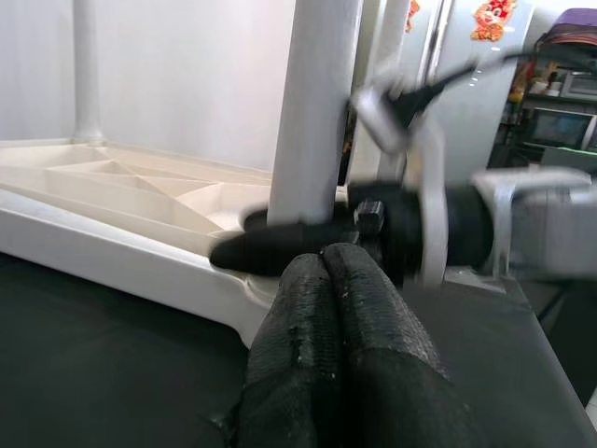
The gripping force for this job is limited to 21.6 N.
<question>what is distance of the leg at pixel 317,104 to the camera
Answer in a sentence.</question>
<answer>The camera sees the leg at pixel 317,104 at a depth of 7.9 inches.</answer>
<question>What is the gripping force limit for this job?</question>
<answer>21.6 N</answer>
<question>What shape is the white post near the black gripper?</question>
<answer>It is a long, upright, roughly cylindrical post.</answer>
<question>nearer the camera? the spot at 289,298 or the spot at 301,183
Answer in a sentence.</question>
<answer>In this photo, of the spot at 289,298 and the spot at 301,183, the one closer to the camera is the spot at 289,298.</answer>
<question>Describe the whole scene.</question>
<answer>A white plastic rack-like structure with upright posts stands on a dark surface, and a black gripper on a white robot arm is at one of the posts. Another pair of dark fingers reaches in from the bottom of the view. Behind them are pale doors with red and orange decorations and a cluttered shelf on the right.</answer>
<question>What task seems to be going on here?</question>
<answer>Gripping or handling a white rack's post</answer>
